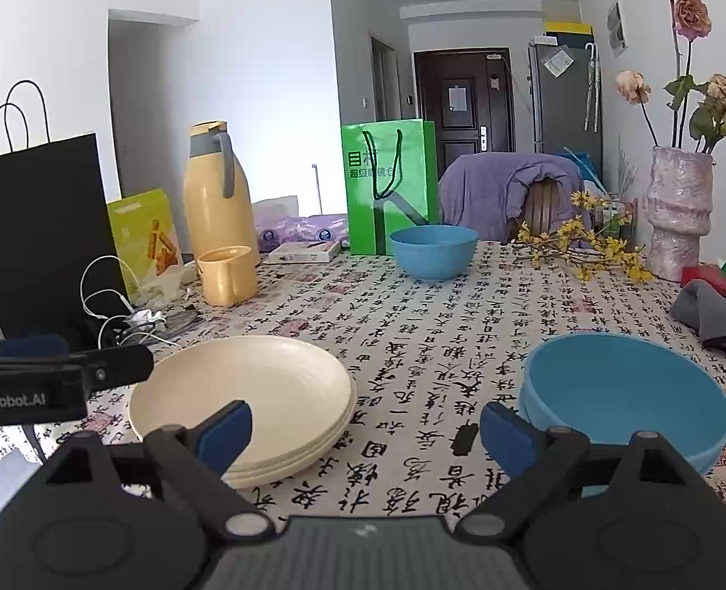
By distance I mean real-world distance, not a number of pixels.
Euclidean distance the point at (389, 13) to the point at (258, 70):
6 ft
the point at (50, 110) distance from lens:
6 ft
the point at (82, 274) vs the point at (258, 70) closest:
the point at (82, 274)
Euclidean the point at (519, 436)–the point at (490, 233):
4 ft
